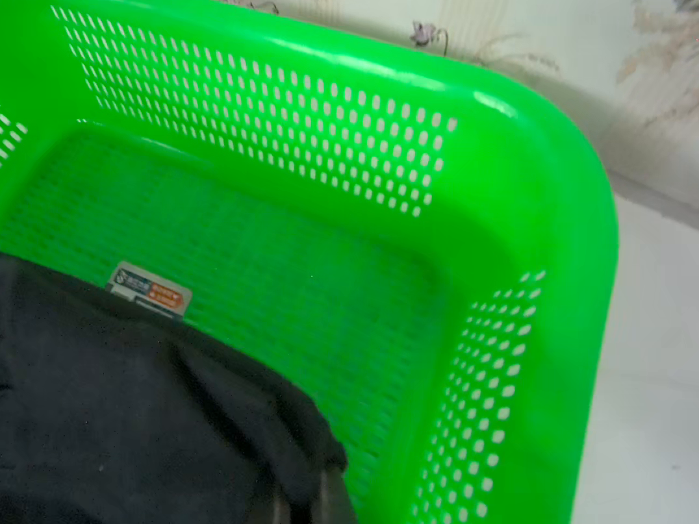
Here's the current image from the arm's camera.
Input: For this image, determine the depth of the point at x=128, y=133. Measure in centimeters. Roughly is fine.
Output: 29cm
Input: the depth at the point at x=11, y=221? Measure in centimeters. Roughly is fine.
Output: 27cm
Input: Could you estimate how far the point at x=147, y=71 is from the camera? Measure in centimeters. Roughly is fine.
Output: 24cm
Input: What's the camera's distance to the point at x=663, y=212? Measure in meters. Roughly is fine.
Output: 0.29m
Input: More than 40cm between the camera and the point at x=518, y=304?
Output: No
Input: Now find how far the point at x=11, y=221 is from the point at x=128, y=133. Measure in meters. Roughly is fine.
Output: 0.10m
